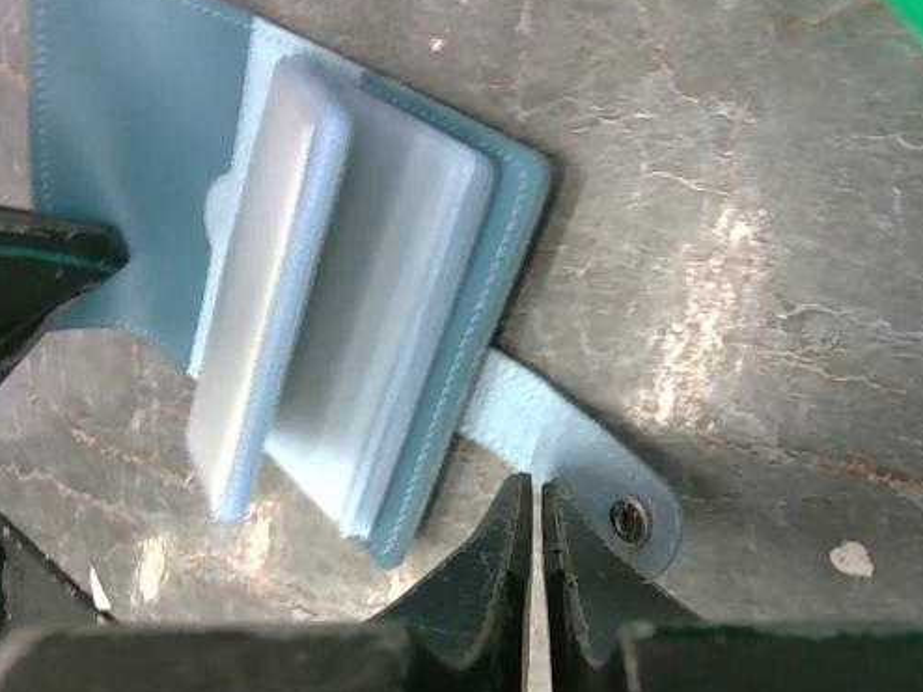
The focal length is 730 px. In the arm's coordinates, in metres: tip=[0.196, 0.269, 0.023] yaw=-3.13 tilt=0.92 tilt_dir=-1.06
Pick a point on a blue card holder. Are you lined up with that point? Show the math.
Blue card holder: pixel (151, 69)
Where the gripper would land if lowered straight down: (562, 483)
Error right in the picture ~ -0.118 m
Error up in the picture ~ 0.103 m
Picture right, in the arm's axes = (cos(yaw), sin(yaw)) = (cos(-3.13), sin(-3.13)) = (-1.000, -0.012)
Picture up, in the arm's axes = (-sin(yaw), cos(yaw)) = (0.012, -1.000)
Move = error right * picture right + error up * picture up = -0.118 * (-1.000, -0.012) + 0.103 * (0.012, -1.000) = (0.119, -0.102) m
Target = tip + move = (0.196, 0.269) + (0.119, -0.102) = (0.315, 0.167) m
Length of the move = sqrt(0.119**2 + (-0.102)**2) = 0.157 m
Lined up (within 0.02 m)? 0.157 >= 0.02, so no
